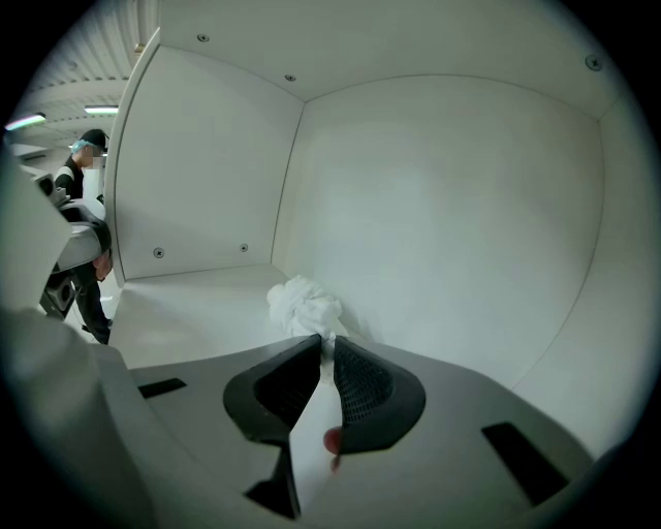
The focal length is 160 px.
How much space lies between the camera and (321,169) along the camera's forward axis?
195mm

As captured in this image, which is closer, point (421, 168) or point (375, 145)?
point (421, 168)

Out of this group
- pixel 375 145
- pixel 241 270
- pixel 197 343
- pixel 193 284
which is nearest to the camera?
pixel 197 343

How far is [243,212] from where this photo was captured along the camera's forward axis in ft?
0.718

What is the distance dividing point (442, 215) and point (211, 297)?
0.260 m

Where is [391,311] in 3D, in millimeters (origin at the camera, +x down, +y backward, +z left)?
(52, -153, -64)

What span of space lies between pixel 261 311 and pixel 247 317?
0.019 metres

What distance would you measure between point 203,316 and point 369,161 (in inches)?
9.53

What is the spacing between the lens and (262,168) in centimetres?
21.1

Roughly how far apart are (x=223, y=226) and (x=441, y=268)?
0.909ft

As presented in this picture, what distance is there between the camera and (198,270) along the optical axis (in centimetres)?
19.5

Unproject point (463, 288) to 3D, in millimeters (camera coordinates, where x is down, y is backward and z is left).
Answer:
(23, -111, -115)

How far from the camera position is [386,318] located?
0.157 meters

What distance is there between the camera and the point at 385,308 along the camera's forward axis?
15.8cm

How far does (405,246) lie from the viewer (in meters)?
0.141

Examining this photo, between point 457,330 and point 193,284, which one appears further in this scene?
point 193,284

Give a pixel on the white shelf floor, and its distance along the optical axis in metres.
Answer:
(191, 311), 0.129 metres

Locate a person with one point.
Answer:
(63, 180)

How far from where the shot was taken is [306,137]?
8.17 inches
